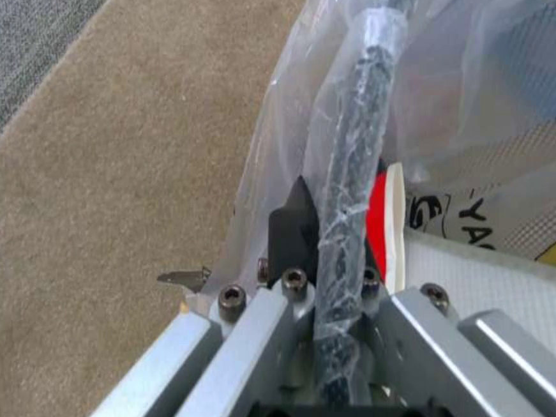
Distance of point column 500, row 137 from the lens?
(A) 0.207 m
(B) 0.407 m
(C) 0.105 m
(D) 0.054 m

A

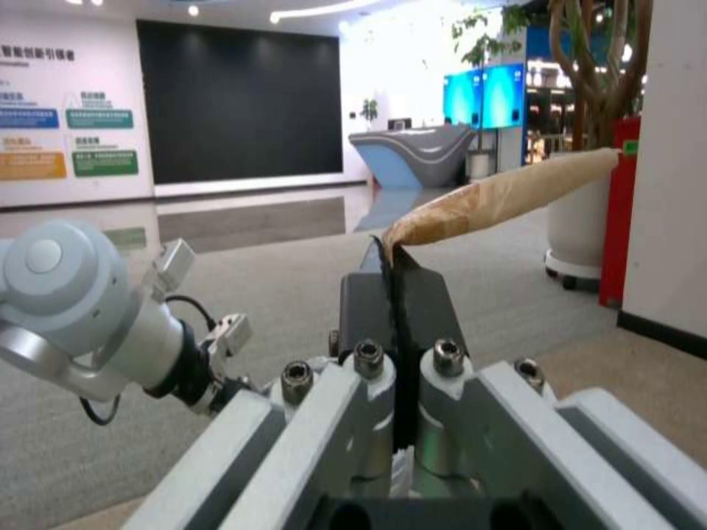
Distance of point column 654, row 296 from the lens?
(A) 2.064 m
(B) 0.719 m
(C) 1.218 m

C

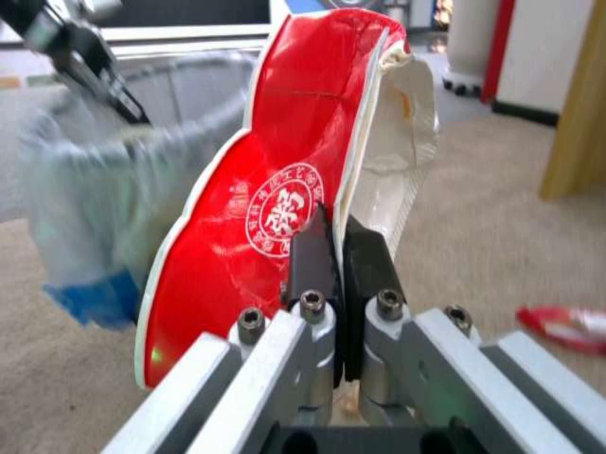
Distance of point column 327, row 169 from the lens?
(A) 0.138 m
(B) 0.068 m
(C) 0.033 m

A

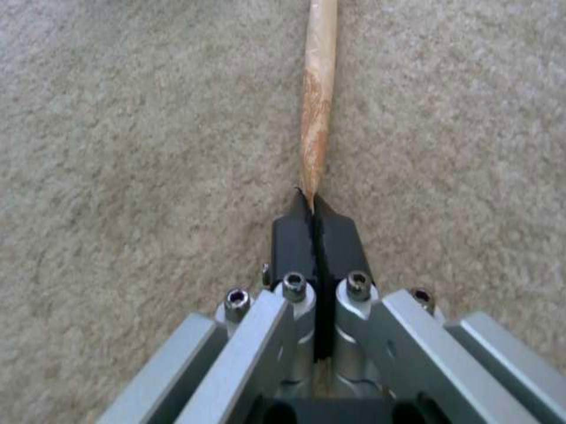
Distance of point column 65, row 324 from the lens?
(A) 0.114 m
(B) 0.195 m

A

